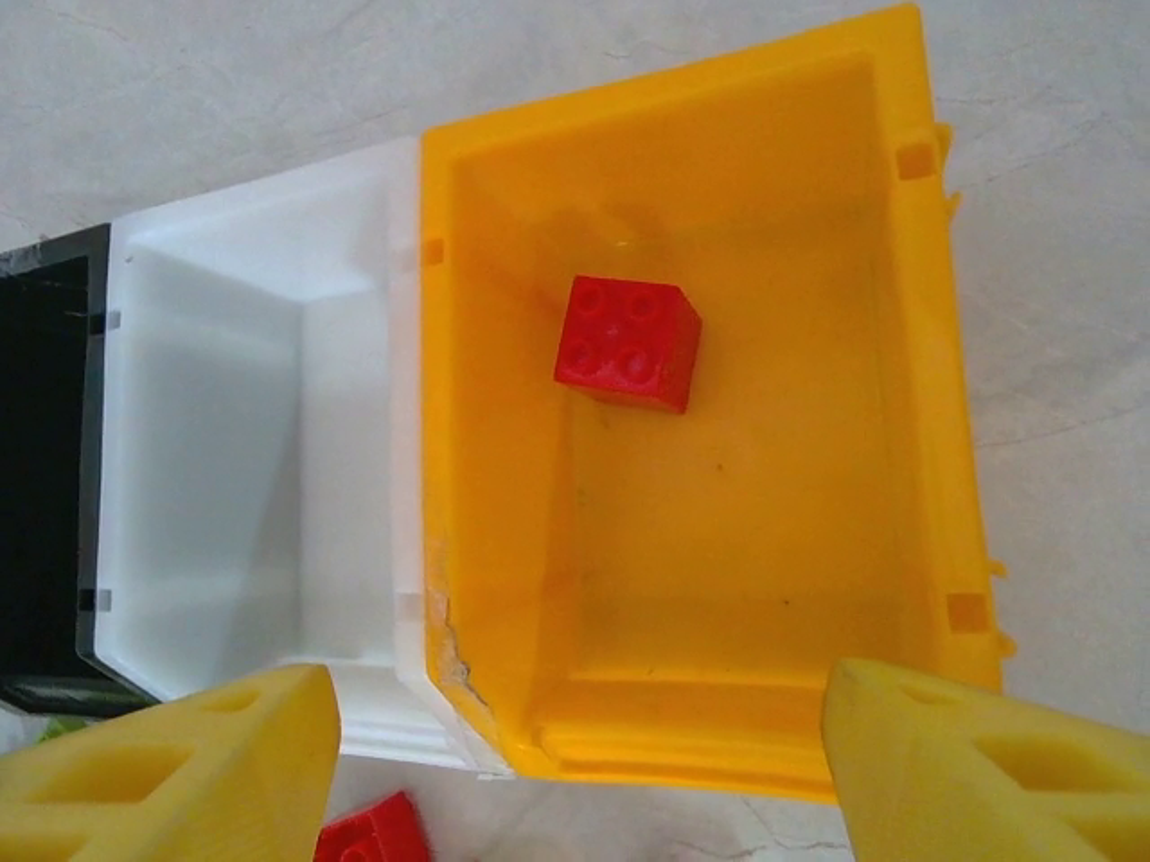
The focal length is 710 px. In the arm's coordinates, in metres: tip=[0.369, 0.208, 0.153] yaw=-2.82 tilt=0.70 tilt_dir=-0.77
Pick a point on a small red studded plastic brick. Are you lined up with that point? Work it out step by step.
Small red studded plastic brick: pixel (629, 342)
Spot straight below the gripper: (737, 604)
Gap right in the picture: about -0.020 m
Gap up in the picture: about 0.075 m
Picture right, in the arm's axes = (cos(yaw), sin(yaw)) = (cos(-2.82), sin(-2.82)) = (-0.949, -0.316)
Picture up, in the arm's axes = (-sin(yaw), cos(yaw)) = (0.316, -0.949)
Move = gap right * picture right + gap up * picture up = -0.020 * (-0.949, -0.316) + 0.075 * (0.316, -0.949) = (0.043, -0.065) m
Target = tip + move = (0.369, 0.208) + (0.043, -0.065) = (0.412, 0.143) m
Length of the move = sqrt(0.043^2 + (-0.065)^2) = 0.078 m
Lined up (within 0.02 m)? 0.078 >= 0.02, so no
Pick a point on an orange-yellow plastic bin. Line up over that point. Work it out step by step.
Orange-yellow plastic bin: pixel (653, 582)
Spot straight below the gripper: (737, 604)
Gap right in the picture: about -0.026 m
Gap up in the picture: about 0.007 m
Picture right, in the arm's axes = (cos(yaw), sin(yaw)) = (cos(-2.82), sin(-2.82)) = (-0.949, -0.316)
Picture up, in the arm's axes = (-sin(yaw), cos(yaw)) = (0.316, -0.949)
Move = gap right * picture right + gap up * picture up = -0.026 * (-0.949, -0.316) + 0.007 * (0.316, -0.949) = (0.027, 0.002) m
Target = tip + move = (0.369, 0.208) + (0.027, 0.002) = (0.396, 0.210) m
Length of the move = sqrt(0.027^2 + 0.002^2) = 0.027 m
Lined up to begin with (within 0.02 m)? 0.027 >= 0.02, so no
